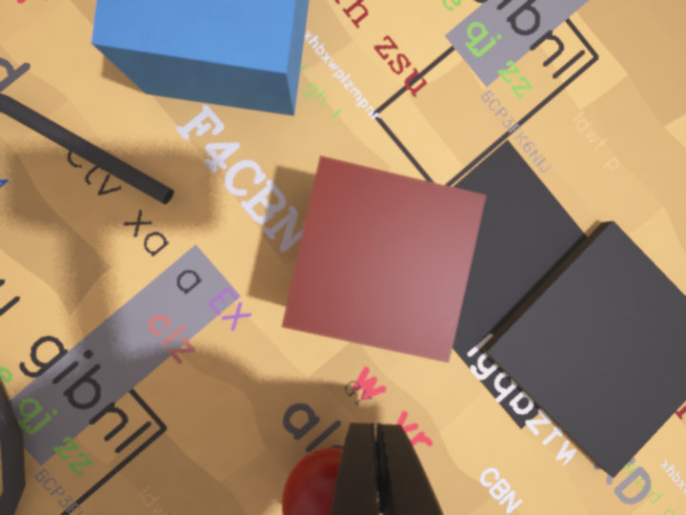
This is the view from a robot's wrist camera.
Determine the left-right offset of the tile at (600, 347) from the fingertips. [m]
Right 0.09 m.
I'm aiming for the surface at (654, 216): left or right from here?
Right.
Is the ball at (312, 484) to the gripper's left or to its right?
Left.
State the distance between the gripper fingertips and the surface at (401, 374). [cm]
About 3 cm.
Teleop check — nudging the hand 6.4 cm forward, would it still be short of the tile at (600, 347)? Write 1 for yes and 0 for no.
0
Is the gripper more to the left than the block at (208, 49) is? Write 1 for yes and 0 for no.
0
